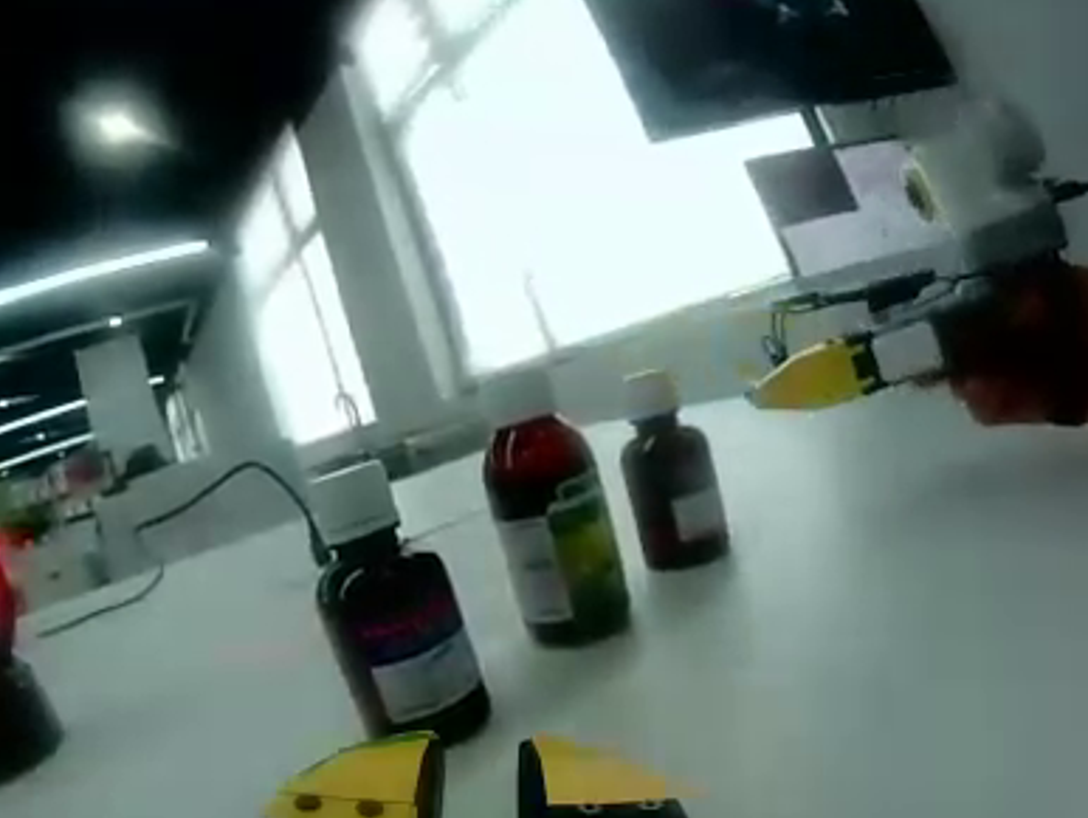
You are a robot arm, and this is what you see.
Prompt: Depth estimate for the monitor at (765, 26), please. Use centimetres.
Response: 73.1 cm.

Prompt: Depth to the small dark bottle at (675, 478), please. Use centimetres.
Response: 28.9 cm.

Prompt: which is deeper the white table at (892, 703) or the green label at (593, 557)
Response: The green label.

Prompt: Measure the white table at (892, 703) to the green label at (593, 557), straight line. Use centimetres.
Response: 13.8 cm.

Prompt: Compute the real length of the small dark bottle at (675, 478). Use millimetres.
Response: 105 mm.

